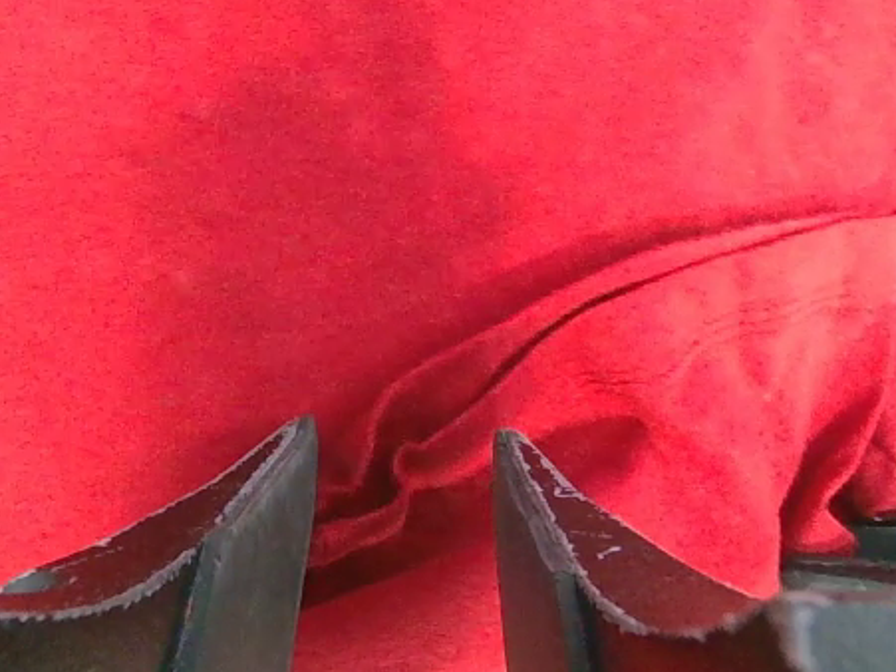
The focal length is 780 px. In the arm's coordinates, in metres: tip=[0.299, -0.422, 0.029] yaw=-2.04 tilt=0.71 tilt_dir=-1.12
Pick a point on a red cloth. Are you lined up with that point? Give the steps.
Red cloth: at (646, 171)
Where the gripper would land if lowered vertically: (389, 430)
Gap right in the picture: about 0.060 m
Gap up in the picture: about 0.048 m
Picture right, in the arm's axes = (cos(yaw), sin(yaw)) = (cos(-2.04), sin(-2.04)) = (-0.452, -0.892)
Picture up, in the arm's axes = (-sin(yaw), cos(yaw)) = (0.892, -0.452)
Move = gap right * picture right + gap up * picture up = 0.060 * (-0.452, -0.892) + 0.048 * (0.892, -0.452) = (0.016, -0.075) m
Target = tip + move = (0.299, -0.422) + (0.016, -0.075) = (0.315, -0.497) m
Length of the move = sqrt(0.016^2 + (-0.075)^2) = 0.077 m
Lined up (within 0.02 m)? 0.077 >= 0.02, so no
